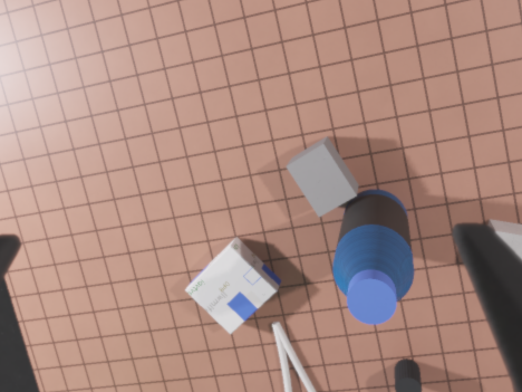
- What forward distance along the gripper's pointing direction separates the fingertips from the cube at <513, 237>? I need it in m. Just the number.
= 0.263
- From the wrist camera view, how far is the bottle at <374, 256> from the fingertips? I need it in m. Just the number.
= 0.269
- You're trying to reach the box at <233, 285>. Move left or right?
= left
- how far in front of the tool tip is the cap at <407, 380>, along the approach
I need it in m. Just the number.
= 0.239
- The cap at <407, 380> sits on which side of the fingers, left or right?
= right
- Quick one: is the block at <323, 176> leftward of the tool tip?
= No.
